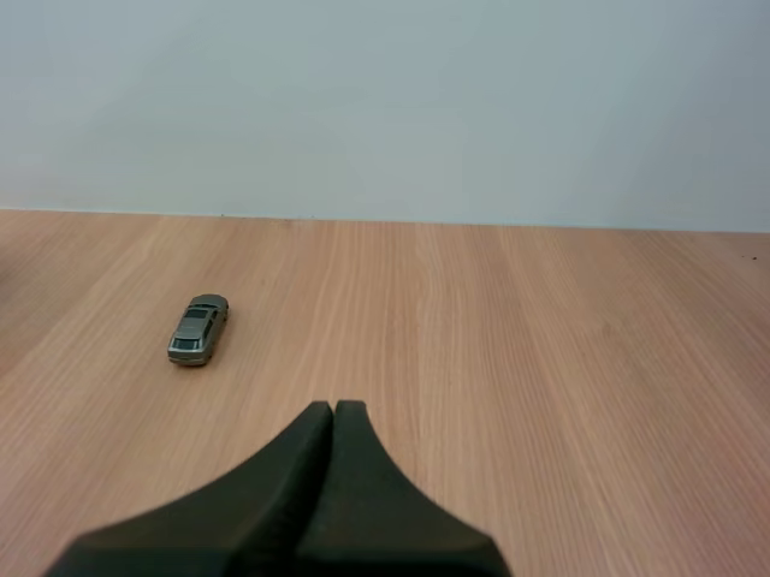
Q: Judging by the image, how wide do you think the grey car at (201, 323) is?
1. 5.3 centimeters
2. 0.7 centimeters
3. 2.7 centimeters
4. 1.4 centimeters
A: 3
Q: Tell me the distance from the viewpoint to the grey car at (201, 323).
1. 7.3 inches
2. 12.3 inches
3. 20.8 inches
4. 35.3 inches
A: 2
